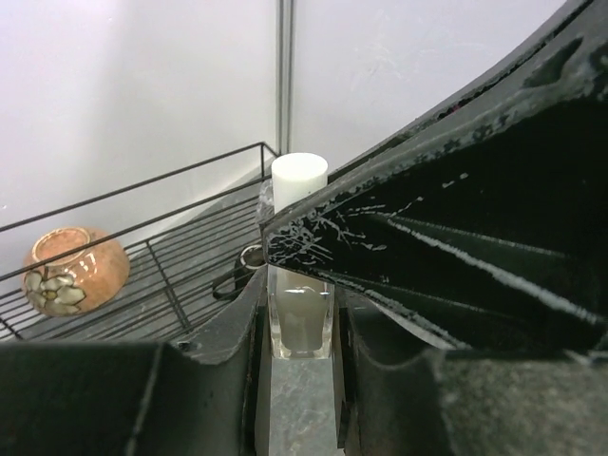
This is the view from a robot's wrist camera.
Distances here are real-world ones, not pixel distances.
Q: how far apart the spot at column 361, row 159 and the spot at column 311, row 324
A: about 5.4 centimetres
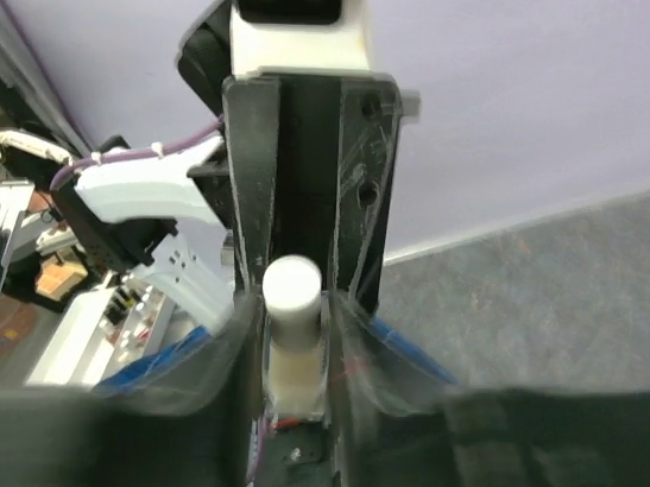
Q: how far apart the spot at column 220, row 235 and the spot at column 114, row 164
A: about 48.1 centimetres
